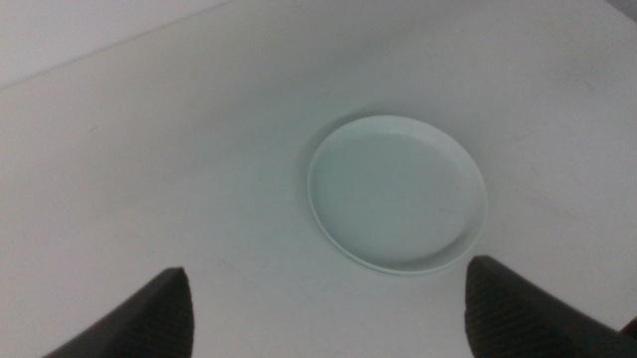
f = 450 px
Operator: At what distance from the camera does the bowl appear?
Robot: 49.3 cm
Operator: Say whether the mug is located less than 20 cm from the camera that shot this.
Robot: no mug in this image
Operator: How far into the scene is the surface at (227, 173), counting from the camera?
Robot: 50.8 cm
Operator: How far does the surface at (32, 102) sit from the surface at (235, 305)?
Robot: 37.3 cm
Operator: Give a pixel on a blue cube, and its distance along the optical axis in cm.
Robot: can't see any blue cube
